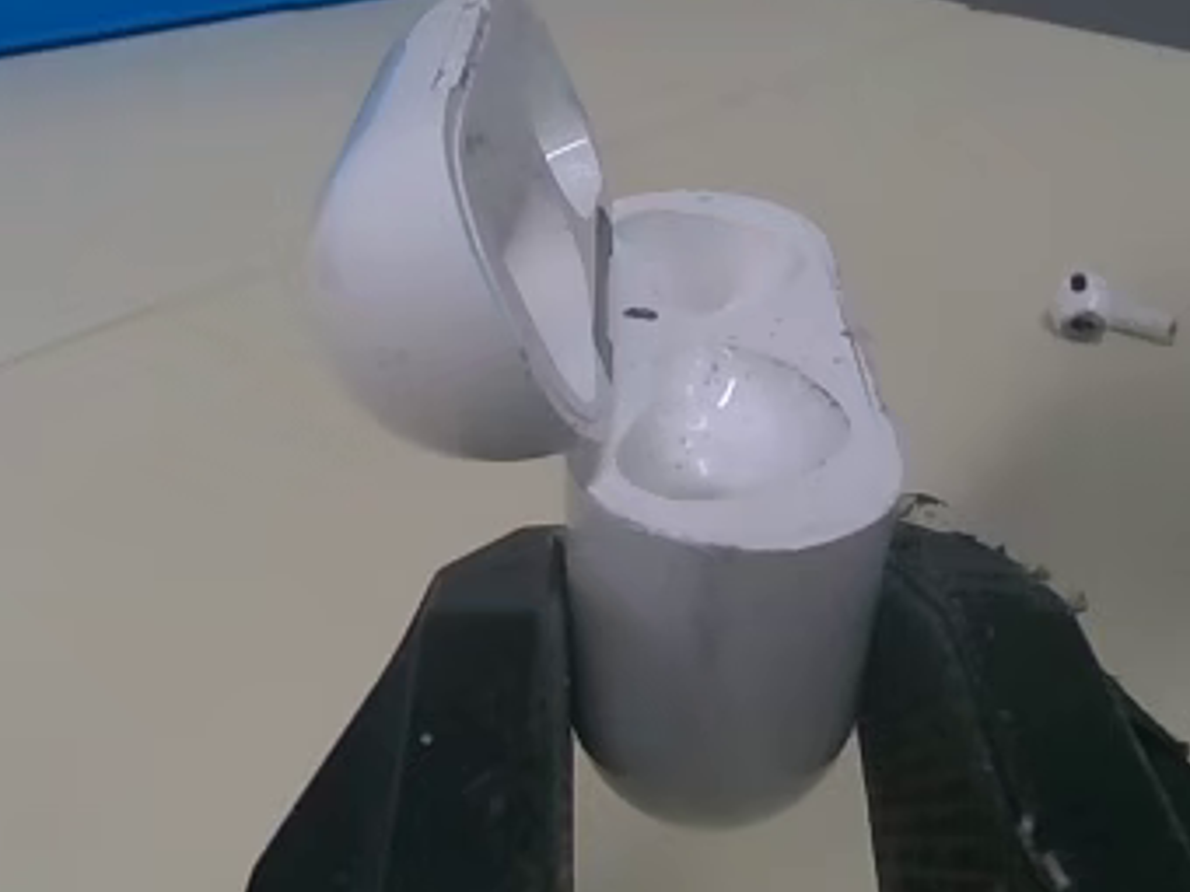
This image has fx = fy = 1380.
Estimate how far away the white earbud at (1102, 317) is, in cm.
34.2
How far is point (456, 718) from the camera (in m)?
0.071
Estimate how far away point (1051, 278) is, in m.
0.366
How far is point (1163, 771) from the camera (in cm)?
6.7
